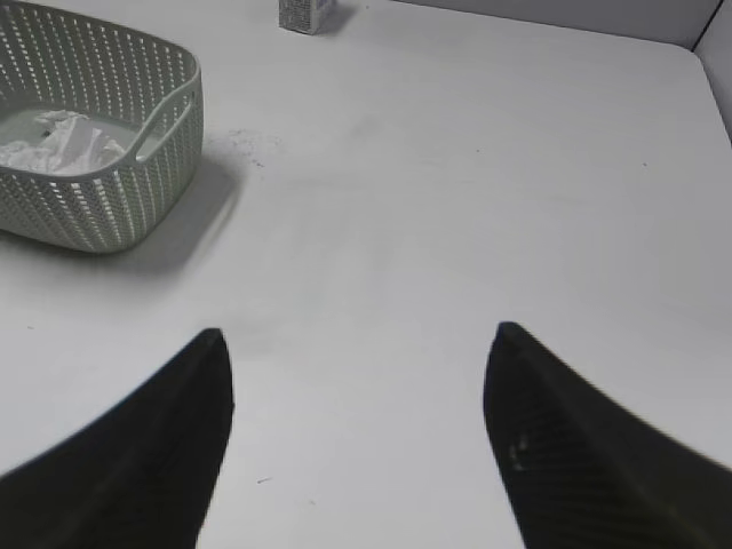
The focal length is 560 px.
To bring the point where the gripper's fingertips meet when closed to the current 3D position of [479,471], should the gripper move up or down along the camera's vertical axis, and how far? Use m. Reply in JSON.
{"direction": "down", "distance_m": 0.094}

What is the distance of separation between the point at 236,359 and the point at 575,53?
0.466 m

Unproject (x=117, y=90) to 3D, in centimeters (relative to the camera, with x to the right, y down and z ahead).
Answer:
(-19.5, -12.6, 43.8)

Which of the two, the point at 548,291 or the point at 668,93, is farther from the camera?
the point at 668,93

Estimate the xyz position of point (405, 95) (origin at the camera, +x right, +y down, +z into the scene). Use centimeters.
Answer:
(3.4, -14.7, 52.0)

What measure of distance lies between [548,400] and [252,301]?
29.8cm

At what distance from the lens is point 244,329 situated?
1.162ft

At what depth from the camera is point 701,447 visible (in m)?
0.325

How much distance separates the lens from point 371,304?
0.372 metres

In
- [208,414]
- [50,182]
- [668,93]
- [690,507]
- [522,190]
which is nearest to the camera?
[690,507]

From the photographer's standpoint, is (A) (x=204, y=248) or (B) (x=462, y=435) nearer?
(B) (x=462, y=435)

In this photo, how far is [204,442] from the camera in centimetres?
10.0

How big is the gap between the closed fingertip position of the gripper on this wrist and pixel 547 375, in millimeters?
41

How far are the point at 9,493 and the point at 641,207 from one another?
1.521 feet

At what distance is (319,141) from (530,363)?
0.397m

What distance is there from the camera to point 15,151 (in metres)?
0.404

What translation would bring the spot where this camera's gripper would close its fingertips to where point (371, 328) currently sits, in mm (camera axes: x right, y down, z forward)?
(3, 23, 239)

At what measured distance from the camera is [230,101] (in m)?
0.498

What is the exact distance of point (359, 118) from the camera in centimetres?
49.4

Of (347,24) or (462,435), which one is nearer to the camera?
(462,435)

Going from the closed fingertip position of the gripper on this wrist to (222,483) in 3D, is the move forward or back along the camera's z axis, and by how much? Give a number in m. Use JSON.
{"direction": "forward", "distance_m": 0.176}

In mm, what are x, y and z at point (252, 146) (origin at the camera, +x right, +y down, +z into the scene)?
(-96, -88, 462)

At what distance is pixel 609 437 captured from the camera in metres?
0.077

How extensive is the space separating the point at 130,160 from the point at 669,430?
1.145 ft

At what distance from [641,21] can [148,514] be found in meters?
0.669

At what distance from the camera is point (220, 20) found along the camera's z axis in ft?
1.901

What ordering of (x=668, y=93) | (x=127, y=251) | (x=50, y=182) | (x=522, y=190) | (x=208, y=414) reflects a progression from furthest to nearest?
1. (x=668, y=93)
2. (x=522, y=190)
3. (x=127, y=251)
4. (x=50, y=182)
5. (x=208, y=414)
